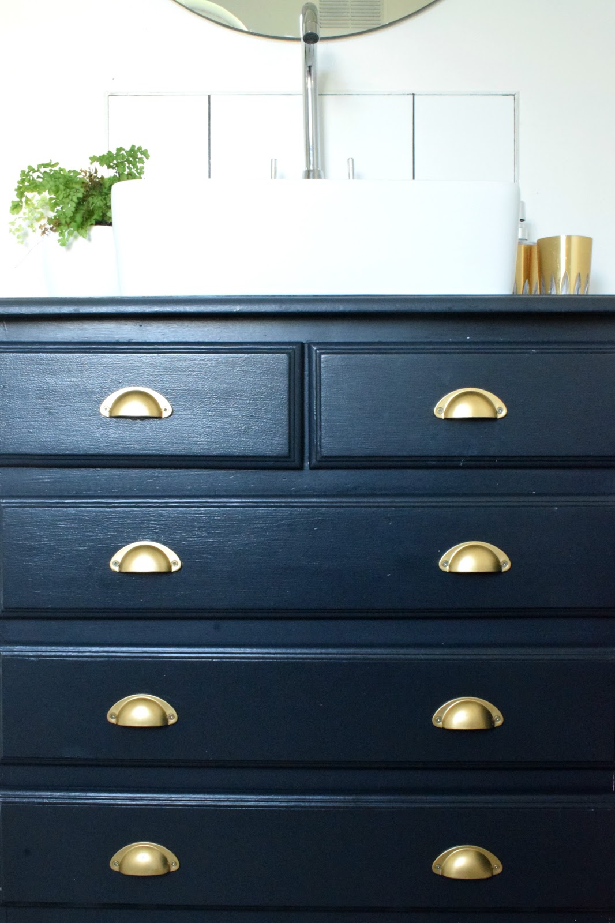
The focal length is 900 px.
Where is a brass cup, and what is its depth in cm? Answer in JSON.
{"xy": [564, 264], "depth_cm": 112.9}
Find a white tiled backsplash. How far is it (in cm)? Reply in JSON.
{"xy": [344, 135], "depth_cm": 126.1}
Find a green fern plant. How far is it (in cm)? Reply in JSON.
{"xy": [72, 194], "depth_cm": 108.4}
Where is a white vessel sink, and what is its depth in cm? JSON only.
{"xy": [317, 237], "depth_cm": 97.4}
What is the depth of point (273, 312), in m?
0.905
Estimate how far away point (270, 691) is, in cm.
92.7
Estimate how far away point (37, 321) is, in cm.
92.2
